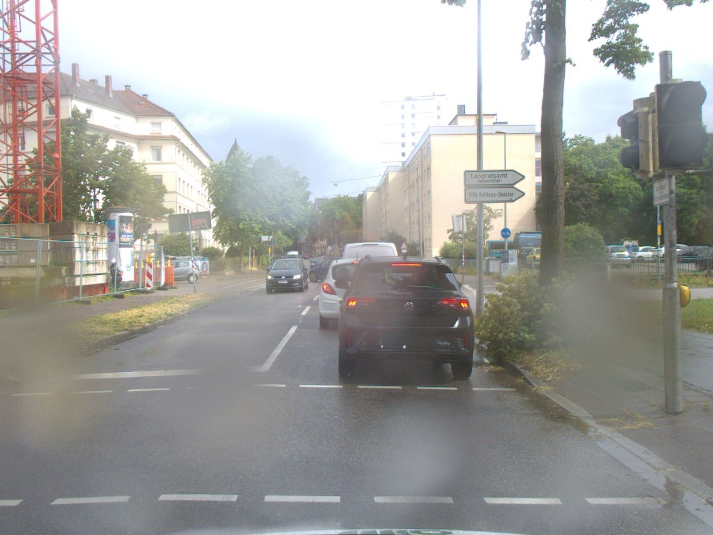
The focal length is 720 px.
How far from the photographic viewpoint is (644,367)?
912 centimetres

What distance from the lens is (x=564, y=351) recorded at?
402 inches

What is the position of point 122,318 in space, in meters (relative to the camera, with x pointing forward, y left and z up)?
(17.93, 5.82, -1.21)

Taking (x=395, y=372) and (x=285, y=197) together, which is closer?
(x=395, y=372)

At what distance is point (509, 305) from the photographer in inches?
432

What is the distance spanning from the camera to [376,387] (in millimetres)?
8896

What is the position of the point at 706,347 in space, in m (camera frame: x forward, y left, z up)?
(10.35, -5.04, -1.09)

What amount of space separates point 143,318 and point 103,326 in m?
2.31

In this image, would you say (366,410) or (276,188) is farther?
(276,188)

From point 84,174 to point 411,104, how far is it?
27132 mm

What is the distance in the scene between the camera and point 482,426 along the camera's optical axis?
8731 millimetres

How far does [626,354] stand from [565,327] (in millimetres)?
918

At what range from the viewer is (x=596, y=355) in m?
9.81

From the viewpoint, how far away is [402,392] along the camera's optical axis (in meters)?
8.66

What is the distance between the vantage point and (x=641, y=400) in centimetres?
730

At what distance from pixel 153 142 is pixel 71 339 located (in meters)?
67.7

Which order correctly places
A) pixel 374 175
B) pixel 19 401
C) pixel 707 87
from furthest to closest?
pixel 374 175 → pixel 19 401 → pixel 707 87

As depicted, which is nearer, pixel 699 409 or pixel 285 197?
pixel 699 409

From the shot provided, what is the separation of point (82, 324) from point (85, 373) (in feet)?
20.1

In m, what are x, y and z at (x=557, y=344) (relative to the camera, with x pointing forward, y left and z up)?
(10.48, -2.92, -1.07)

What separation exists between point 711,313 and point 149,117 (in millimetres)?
71420

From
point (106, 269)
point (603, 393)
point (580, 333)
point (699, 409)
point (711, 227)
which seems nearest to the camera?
point (699, 409)

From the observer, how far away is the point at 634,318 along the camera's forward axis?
15.5 metres
